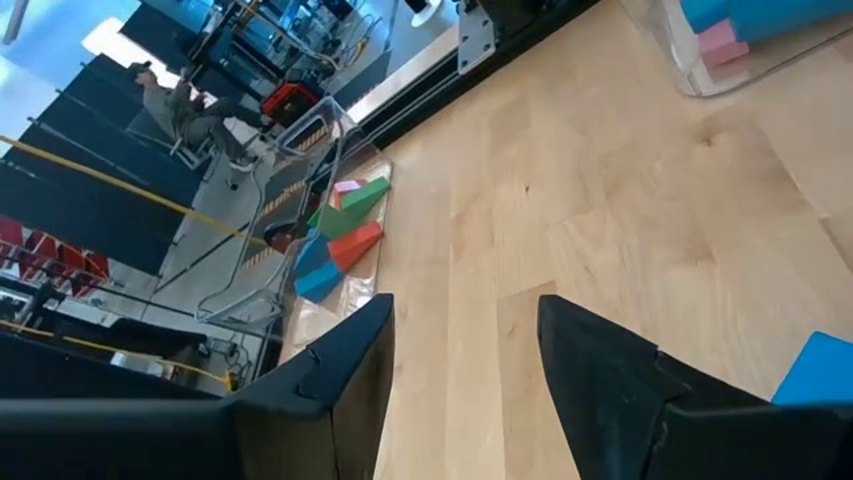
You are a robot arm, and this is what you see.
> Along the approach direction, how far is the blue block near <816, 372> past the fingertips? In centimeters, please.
5.0 cm
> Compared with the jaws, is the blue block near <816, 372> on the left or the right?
right
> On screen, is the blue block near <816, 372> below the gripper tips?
yes
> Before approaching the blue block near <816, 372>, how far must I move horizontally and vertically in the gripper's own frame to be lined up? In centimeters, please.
14.7 cm right, then 5.3 cm down
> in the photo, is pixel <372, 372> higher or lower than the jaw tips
lower
